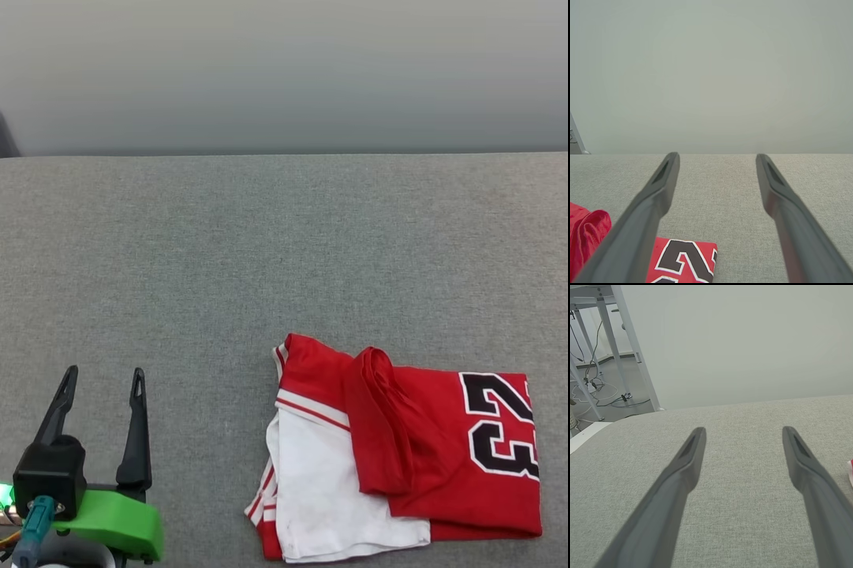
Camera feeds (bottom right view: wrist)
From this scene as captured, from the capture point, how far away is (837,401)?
1.255 ft

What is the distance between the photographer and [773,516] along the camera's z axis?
0.206m

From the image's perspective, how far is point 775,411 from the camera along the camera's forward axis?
15.17 inches

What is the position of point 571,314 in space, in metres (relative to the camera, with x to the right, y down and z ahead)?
(-1.491, -1.198, 2.131)

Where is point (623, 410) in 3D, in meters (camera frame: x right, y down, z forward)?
(-0.638, -0.124, 1.494)

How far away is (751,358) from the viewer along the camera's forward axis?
23.99 inches

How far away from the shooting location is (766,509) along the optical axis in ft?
0.701

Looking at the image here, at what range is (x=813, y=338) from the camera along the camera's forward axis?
0.540 m

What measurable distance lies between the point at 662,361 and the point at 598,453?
1.315 feet

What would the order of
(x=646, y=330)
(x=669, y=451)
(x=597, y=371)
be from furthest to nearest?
(x=597, y=371) → (x=646, y=330) → (x=669, y=451)

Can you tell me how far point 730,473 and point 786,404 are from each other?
0.777 ft

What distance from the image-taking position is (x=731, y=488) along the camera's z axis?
0.246m

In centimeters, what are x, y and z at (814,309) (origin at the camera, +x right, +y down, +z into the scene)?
(29.3, -33.7, 49.8)

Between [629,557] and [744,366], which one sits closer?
[629,557]

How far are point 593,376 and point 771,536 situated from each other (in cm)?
258.6

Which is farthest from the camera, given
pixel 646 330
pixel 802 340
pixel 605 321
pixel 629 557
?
pixel 605 321

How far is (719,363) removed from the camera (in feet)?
2.103

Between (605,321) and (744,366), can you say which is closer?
(744,366)

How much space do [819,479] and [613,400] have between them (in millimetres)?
1839

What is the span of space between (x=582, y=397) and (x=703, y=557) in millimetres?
2040

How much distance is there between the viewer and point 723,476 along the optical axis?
0.264m

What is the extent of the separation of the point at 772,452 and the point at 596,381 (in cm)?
233.6

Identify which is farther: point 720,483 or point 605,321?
point 605,321
